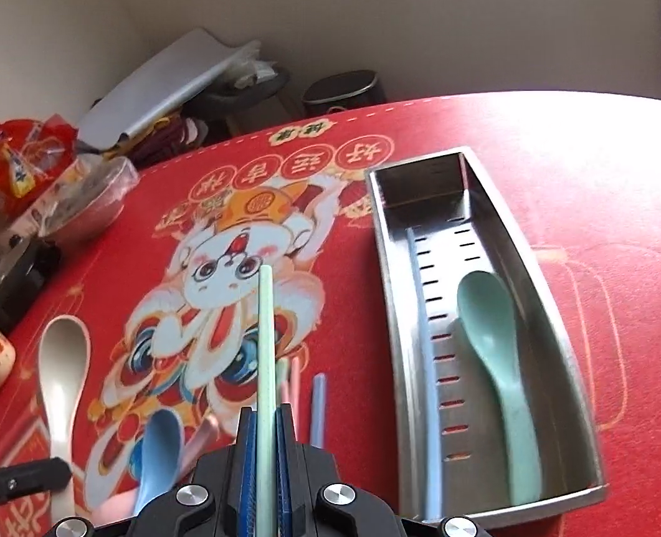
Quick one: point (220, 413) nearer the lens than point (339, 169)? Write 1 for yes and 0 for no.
1
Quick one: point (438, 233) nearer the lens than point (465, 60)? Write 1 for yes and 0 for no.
1
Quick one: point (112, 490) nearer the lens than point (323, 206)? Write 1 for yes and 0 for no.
1
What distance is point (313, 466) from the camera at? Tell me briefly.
The distance from the camera to point (313, 466) is 9 centimetres.
